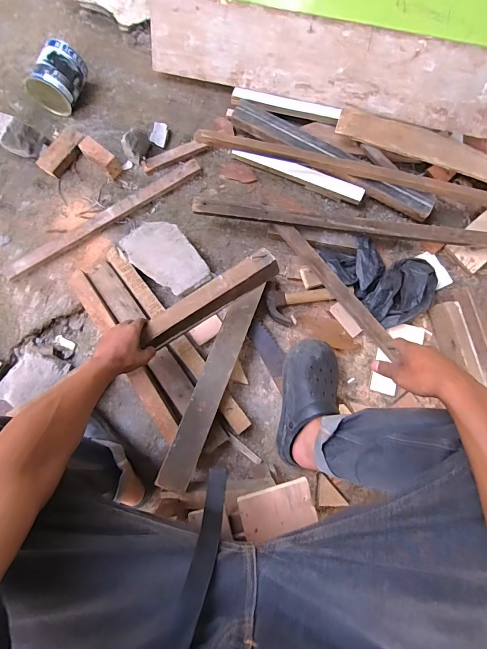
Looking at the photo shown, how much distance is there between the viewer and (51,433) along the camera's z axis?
36.8 cm

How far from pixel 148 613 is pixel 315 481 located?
20.24 inches

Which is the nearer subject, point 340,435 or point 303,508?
point 303,508

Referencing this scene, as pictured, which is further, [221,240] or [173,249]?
[221,240]

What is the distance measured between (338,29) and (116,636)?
117.7 centimetres

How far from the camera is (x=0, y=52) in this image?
1010 millimetres

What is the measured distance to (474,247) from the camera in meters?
0.847

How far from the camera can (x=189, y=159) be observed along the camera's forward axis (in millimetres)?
937

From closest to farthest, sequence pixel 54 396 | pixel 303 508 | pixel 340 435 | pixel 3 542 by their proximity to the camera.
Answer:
1. pixel 3 542
2. pixel 54 396
3. pixel 303 508
4. pixel 340 435

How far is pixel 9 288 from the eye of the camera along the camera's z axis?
2.841 ft

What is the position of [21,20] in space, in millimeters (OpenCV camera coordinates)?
(-658, -900, 1025)

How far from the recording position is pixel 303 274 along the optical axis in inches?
33.37

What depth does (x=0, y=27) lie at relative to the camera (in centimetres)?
102.3

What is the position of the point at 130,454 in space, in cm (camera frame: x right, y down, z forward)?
(-25.3, 29.0, 77.2)

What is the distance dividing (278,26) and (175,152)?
389mm

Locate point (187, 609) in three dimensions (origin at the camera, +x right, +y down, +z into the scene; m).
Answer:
(-0.054, 0.276, 0.335)

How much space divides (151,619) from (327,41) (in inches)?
45.22

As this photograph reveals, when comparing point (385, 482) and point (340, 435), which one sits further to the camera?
point (340, 435)

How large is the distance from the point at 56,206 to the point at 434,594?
3.494 feet

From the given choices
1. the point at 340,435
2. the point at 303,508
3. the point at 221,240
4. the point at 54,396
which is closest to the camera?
the point at 54,396

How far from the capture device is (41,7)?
1.037 m

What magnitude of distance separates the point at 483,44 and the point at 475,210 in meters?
0.367

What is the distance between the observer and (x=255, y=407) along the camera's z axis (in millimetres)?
806
